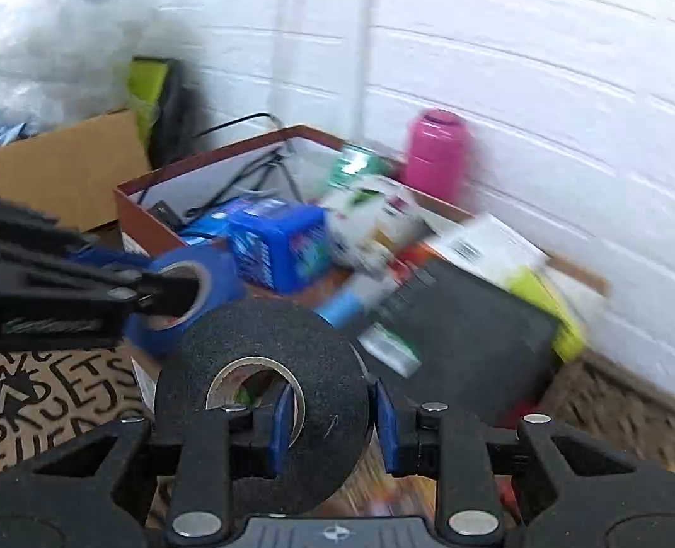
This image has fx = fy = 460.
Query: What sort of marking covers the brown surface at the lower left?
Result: Bold black letters
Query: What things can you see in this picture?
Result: There are rolls of tape, a box of assorted packets and cables, a pink bottle-like container, a piece of cardboard and a white wall.
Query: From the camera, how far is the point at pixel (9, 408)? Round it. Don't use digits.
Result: Thirteen inches.
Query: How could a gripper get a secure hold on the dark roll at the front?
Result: Pinch its rim, with one finger through the hole
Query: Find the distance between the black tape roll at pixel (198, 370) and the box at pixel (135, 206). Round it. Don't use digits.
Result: Fourteen inches.
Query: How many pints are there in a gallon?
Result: Eight
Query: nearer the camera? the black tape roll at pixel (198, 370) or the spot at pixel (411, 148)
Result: The black tape roll at pixel (198, 370).
